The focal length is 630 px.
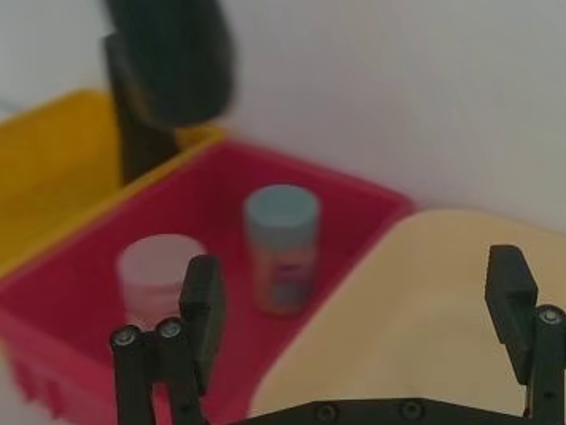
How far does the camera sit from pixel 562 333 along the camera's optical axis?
0.484ft

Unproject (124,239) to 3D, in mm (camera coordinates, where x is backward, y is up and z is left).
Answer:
(-448, -18, 109)

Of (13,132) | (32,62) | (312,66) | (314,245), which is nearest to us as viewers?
(314,245)

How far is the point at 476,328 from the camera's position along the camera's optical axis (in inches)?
16.84

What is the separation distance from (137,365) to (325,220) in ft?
1.13

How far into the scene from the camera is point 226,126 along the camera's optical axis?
1.803 ft

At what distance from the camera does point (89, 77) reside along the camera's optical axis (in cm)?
62.1

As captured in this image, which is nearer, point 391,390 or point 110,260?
point 391,390

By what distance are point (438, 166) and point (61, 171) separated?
352 millimetres

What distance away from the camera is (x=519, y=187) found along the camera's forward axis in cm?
42.0

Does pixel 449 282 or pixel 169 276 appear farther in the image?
pixel 449 282

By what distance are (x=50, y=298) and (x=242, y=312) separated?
0.411ft

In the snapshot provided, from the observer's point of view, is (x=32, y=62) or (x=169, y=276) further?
(x=32, y=62)

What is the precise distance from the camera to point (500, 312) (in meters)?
0.17

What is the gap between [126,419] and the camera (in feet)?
0.46

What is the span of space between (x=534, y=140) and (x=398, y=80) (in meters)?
0.10

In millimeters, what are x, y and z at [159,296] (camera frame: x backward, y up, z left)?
(-359, -46, 68)

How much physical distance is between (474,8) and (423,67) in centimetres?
5.6

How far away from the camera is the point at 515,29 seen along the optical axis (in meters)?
0.37

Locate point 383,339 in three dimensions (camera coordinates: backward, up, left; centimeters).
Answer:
(-41.8, -8.3, -6.7)

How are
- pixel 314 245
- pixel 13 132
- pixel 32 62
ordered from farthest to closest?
1. pixel 32 62
2. pixel 13 132
3. pixel 314 245

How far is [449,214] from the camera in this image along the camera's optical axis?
0.42 meters

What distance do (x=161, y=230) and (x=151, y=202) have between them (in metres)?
0.03
